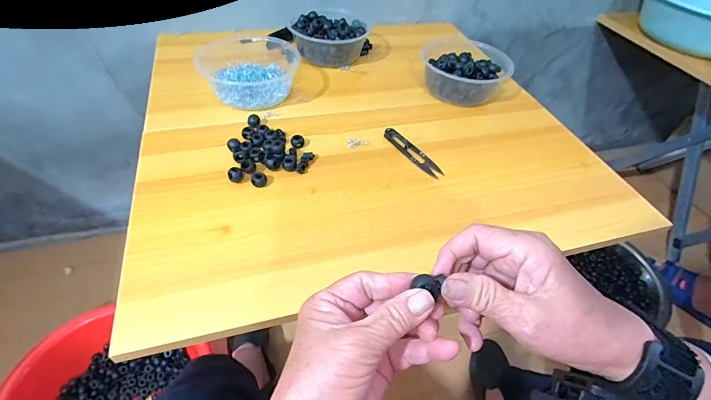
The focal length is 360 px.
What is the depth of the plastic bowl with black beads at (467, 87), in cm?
57.8
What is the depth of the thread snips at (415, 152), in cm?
48.1
